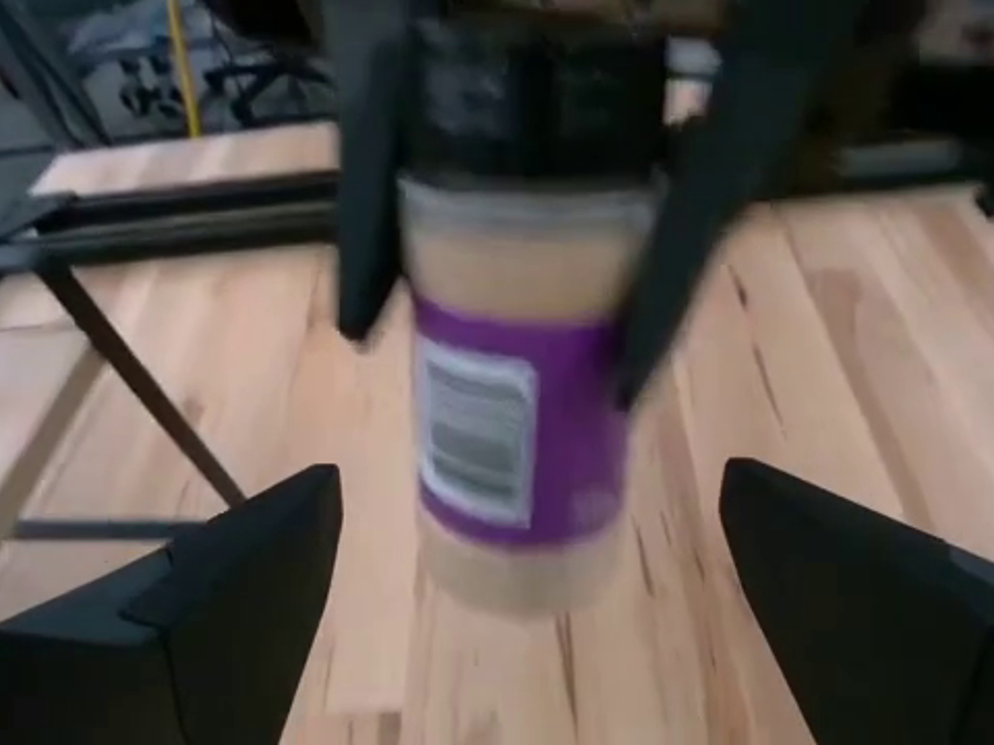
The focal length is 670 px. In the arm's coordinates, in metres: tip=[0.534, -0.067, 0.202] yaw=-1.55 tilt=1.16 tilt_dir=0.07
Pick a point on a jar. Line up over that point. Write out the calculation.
Jar: at (504, 416)
Spot straight below the gripper: (554, 608)
Error right in the image ≈ -0.005 m
Error up in the image ≈ 0.016 m
Image right, in the arm's axes = (cos(yaw), sin(yaw)) = (cos(-1.55), sin(-1.55)) = (0.021, -1.000)
Image up, in the arm's axes = (-sin(yaw), cos(yaw)) = (1.000, 0.021)
Move = error right × image right + error up × image up = -0.005 × (0.021, -1.000) + 0.016 × (1.000, 0.021) = (0.016, 0.005) m
Goal = tip + move = (0.534, -0.067) + (0.016, 0.005) = (0.550, -0.062) m
Length of the move = √(0.016² + 0.005²) = 0.017 m
Lined up to begin with (within 0.02 m)? 0.017 < 0.02, so yes
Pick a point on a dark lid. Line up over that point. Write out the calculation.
Dark lid: at (524, 114)
Spot straight below the gripper: (554, 608)
Error right in the image ≈ 0.004 m
Error up in the image ≈ 0.032 m
Image right, in the arm's axes = (cos(yaw), sin(yaw)) = (cos(-1.55), sin(-1.55)) = (0.021, -1.000)
Image up, in the arm's axes = (-sin(yaw), cos(yaw)) = (1.000, 0.021)
Move = error right × image right + error up × image up = 0.004 × (0.021, -1.000) + 0.032 × (1.000, 0.021) = (0.032, -0.003) m
Goal = tip + move = (0.534, -0.067) + (0.032, -0.003) = (0.566, -0.070) m
Length of the move = √(0.032² + (-0.003)²) = 0.032 m
Lined up to begin with (within 0.02 m)? 0.032 ≥ 0.02, so no
